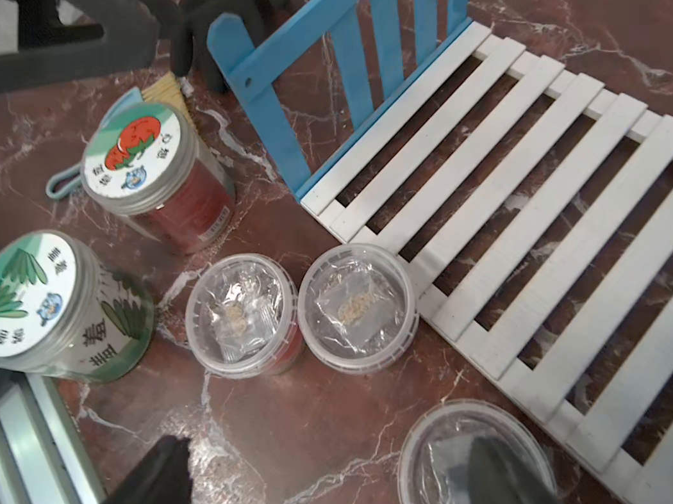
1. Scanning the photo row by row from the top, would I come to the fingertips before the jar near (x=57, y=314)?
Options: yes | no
no
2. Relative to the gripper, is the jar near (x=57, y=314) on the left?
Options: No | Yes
Yes
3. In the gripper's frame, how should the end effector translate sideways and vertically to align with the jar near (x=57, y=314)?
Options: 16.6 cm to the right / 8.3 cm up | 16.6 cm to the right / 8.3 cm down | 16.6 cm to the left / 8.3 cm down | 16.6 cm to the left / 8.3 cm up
16.6 cm to the left / 8.3 cm down
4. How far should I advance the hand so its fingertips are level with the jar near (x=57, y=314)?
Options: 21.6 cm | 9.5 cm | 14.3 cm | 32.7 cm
14.3 cm
